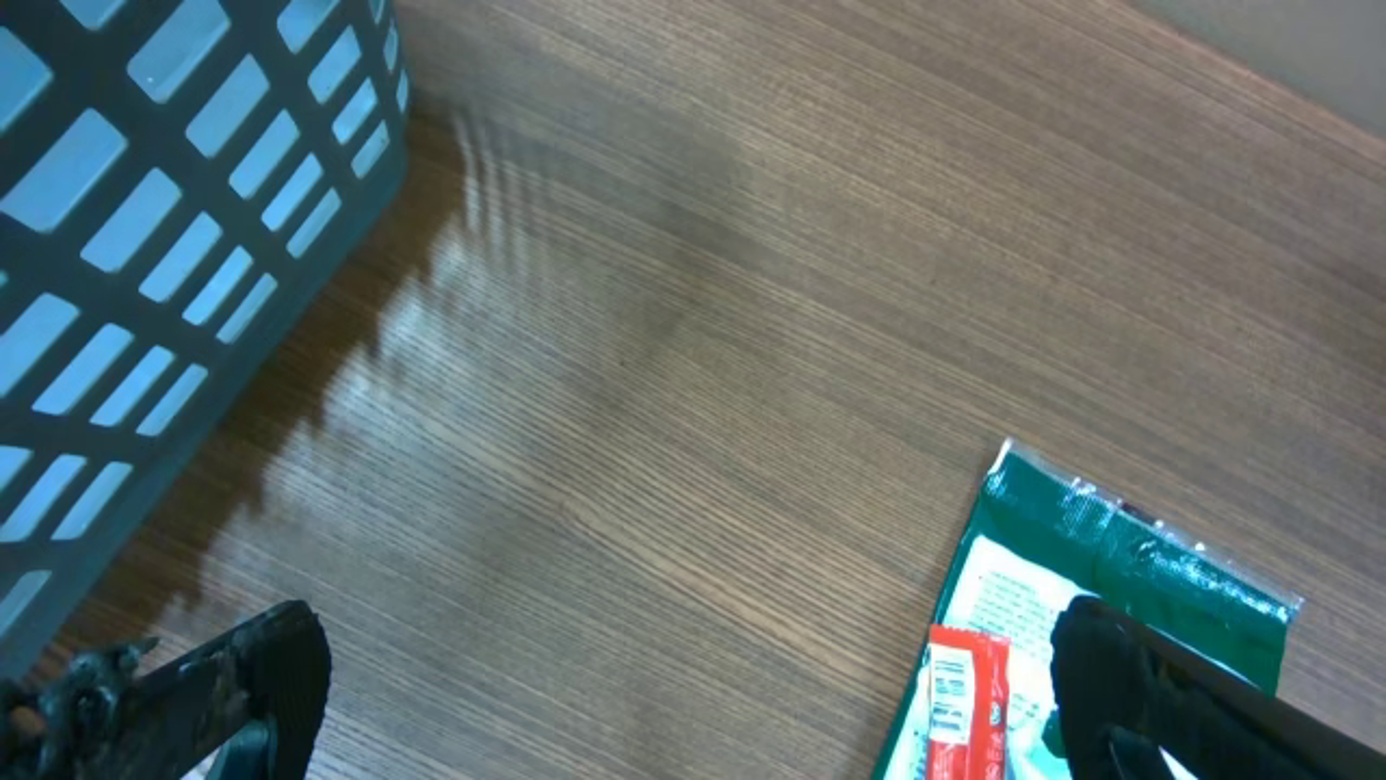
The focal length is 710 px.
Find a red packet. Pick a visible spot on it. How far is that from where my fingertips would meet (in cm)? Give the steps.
Where the fingertips would meet: at (688, 640), depth ≈ 9.5 cm
Red packet: at (969, 692), depth ≈ 27.3 cm
Forward = object depth - fingertip depth = 27.3 - 9.5 = 17.8 cm
Right of the fingertips ≈ 10.8 cm
Down from the fingertips ≈ 8.4 cm
Straight-line distance = √(forward² + right² + down²) = √(17.8² + 10.8² + 8.4²) = 22.5 cm
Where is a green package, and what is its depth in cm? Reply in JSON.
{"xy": [1062, 542], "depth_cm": 29.3}
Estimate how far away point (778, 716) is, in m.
0.267
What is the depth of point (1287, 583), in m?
0.302
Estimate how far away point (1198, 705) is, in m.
0.070
